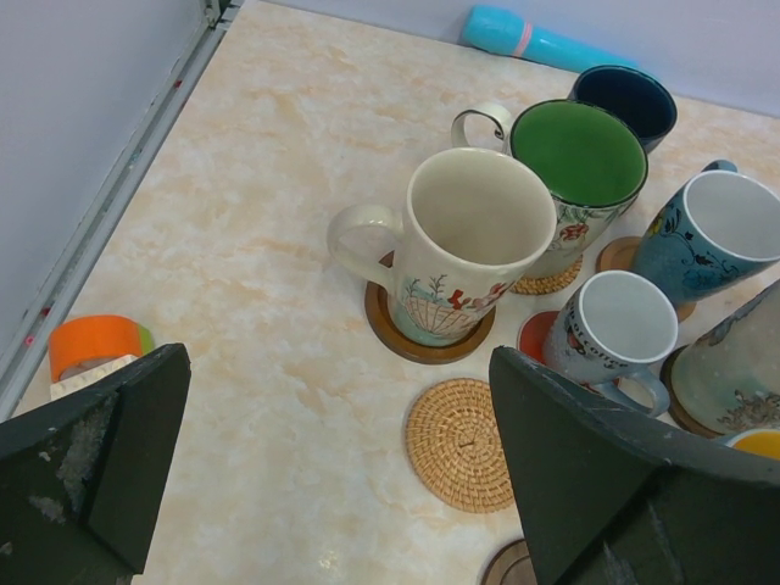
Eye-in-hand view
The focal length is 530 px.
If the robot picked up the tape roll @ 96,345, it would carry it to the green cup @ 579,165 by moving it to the right in the frame.
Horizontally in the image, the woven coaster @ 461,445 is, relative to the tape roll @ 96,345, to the right.
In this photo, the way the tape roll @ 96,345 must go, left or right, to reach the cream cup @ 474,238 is right.
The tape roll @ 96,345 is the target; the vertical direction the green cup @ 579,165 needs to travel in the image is down.
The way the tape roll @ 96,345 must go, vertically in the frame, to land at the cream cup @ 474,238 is up.
